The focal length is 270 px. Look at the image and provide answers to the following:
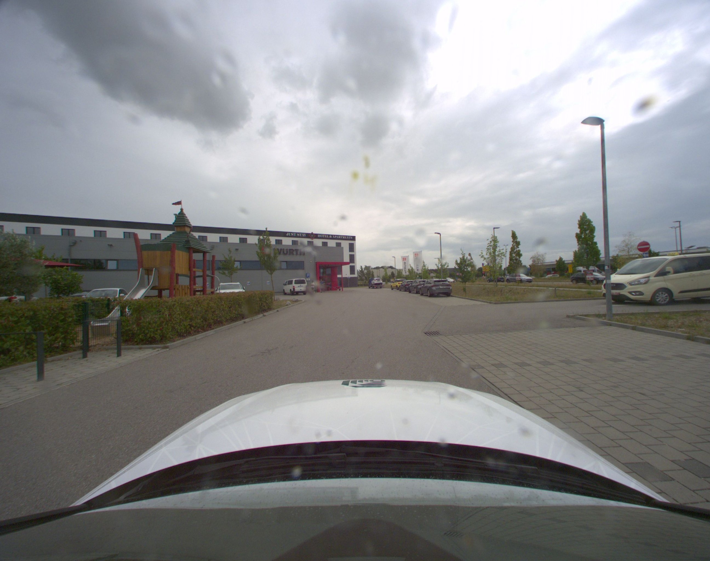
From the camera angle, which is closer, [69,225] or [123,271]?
[123,271]

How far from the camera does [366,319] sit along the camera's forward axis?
1034 cm

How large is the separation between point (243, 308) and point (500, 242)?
70.3ft

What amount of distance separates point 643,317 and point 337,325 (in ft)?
30.7

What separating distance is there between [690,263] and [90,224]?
73.8 meters

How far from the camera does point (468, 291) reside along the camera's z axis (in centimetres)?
3652

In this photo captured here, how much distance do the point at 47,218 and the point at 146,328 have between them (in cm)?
6348

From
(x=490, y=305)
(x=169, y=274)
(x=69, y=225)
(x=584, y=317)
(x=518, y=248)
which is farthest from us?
(x=69, y=225)

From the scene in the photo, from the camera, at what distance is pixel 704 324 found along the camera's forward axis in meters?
6.54

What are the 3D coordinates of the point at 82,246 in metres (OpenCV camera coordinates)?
(-27.81, -3.19, 26.66)

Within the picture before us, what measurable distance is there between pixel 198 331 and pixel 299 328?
2970 mm

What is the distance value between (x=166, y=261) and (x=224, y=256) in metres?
20.1

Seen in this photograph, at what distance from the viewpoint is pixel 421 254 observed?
161 ft

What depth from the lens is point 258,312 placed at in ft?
42.1

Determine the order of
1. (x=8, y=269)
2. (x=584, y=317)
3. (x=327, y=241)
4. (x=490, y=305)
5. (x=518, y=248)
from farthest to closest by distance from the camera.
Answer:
(x=327, y=241)
(x=518, y=248)
(x=490, y=305)
(x=584, y=317)
(x=8, y=269)

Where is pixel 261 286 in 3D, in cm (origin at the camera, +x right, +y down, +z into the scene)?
(-1306, 101, 3509)

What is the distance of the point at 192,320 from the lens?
7.91 meters

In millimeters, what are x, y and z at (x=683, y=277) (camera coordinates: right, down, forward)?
(12678, -73, 10401)

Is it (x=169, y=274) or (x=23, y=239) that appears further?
(x=169, y=274)

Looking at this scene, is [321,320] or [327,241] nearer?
[321,320]

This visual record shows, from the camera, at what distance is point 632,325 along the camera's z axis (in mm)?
6754

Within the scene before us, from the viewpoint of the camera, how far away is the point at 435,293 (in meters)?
21.2

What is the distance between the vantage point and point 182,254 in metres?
11.8
